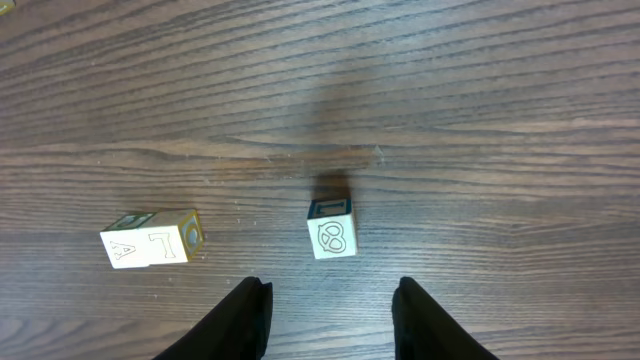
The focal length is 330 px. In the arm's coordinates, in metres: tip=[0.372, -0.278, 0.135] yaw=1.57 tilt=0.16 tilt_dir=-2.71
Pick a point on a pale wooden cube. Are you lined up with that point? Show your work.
Pale wooden cube: pixel (330, 219)
Where the gripper would land: (333, 168)
Gap right in the image ≈ -0.001 m
Gap up in the image ≈ -0.025 m
Image right, in the arm's axes = (cos(yaw), sin(yaw)) = (cos(1.57), sin(1.57)) = (0.001, 1.000)
Image up, in the arm's axes = (-sin(yaw), cos(yaw)) = (-1.000, 0.001)
Move = gap right × image right + gap up × image up = -0.001 × (0.001, 1.000) + (-0.025) × (-1.000, 0.001) = (0.025, -0.001) m
Target = tip + move = (0.372, -0.278) + (0.025, -0.001) = (0.397, -0.279) m
Length of the move = √(0.025² + (-0.001)²) = 0.025 m
Lined up (within 0.02 m)? 0.025 ≥ 0.02, so no
